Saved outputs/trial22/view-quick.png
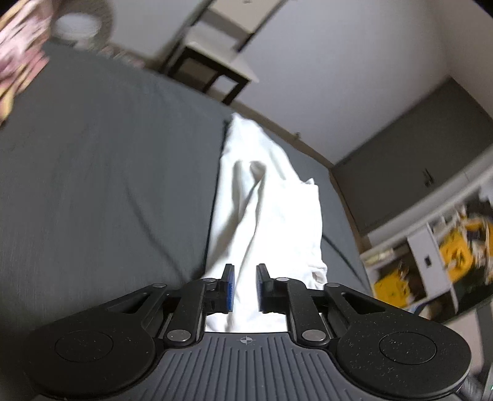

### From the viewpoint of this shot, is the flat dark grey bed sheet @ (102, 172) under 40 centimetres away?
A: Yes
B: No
A

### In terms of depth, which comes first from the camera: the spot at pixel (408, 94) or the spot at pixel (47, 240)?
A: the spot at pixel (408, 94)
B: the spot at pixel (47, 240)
B

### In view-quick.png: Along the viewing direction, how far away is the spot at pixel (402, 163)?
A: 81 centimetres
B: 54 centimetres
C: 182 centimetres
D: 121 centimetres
C

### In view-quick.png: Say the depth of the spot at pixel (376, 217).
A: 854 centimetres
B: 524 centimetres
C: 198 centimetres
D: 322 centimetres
C

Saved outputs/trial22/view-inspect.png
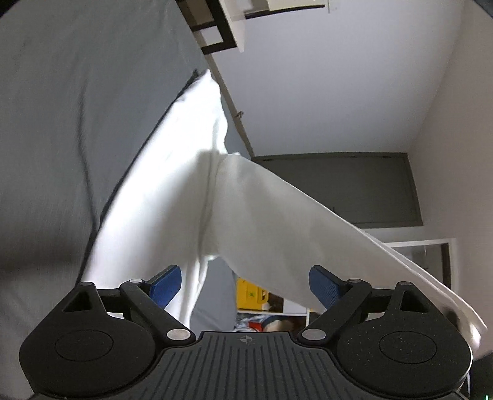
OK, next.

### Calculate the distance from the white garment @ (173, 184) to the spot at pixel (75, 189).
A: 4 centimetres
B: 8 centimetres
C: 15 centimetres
C

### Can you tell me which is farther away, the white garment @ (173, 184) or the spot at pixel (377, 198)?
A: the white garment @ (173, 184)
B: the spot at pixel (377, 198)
B

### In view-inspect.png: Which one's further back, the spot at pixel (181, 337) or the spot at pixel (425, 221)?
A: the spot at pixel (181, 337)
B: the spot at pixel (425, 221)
B

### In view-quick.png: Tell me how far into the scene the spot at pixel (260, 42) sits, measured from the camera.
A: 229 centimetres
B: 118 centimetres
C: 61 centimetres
B

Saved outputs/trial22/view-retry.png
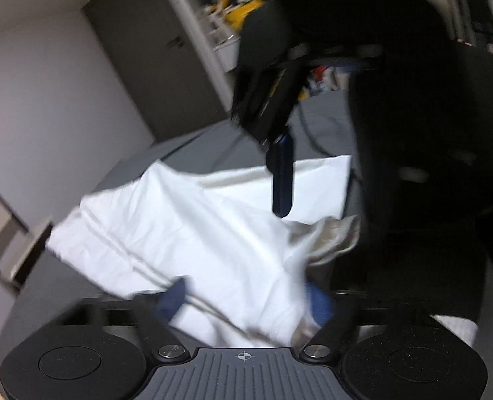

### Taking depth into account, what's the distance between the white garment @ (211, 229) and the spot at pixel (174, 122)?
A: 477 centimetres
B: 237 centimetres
B

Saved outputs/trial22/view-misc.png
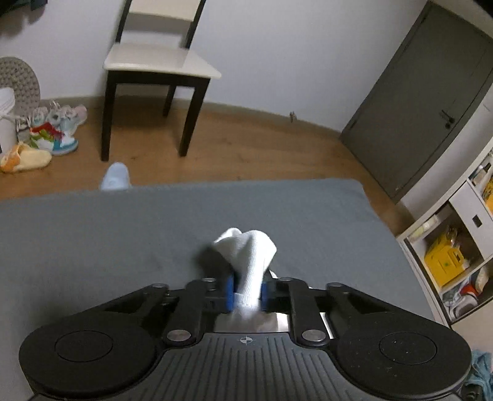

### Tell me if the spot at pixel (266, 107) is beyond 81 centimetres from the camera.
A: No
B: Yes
B

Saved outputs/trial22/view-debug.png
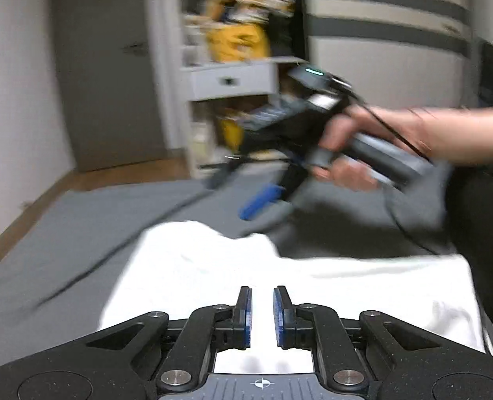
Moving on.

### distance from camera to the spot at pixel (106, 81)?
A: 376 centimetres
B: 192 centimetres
B

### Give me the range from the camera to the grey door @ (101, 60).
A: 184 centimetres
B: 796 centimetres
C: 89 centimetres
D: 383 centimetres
A

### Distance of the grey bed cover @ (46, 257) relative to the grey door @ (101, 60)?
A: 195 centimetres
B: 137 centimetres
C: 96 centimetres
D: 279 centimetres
A

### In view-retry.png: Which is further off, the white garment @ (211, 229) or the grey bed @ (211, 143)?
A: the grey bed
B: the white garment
A

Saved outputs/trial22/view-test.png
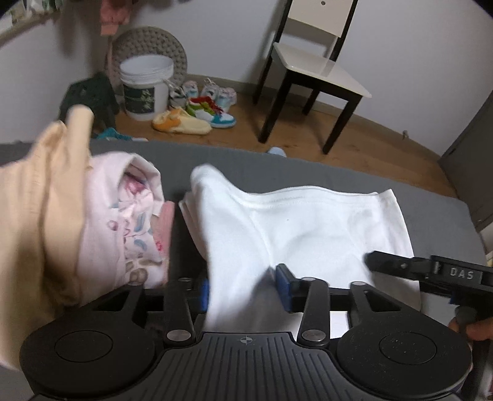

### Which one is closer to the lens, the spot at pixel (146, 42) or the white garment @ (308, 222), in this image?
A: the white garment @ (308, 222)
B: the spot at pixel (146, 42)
A

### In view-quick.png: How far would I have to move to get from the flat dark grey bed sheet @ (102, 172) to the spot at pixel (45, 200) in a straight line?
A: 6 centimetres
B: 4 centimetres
A

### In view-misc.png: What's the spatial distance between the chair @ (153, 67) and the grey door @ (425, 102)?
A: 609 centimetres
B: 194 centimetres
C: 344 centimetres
B

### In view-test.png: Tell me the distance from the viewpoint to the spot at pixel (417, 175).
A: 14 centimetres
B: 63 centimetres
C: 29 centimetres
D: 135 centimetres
D

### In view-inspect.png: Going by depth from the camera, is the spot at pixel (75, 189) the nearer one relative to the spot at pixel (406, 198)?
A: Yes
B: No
A

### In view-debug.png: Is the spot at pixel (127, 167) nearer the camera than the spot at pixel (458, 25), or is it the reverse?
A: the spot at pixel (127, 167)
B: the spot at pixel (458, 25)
B

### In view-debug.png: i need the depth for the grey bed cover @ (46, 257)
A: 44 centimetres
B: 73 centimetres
A

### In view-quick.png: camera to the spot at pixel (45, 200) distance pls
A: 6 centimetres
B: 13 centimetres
B

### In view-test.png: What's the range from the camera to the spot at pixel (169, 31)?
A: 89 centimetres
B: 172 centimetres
A

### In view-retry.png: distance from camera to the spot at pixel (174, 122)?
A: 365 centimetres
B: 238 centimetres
B

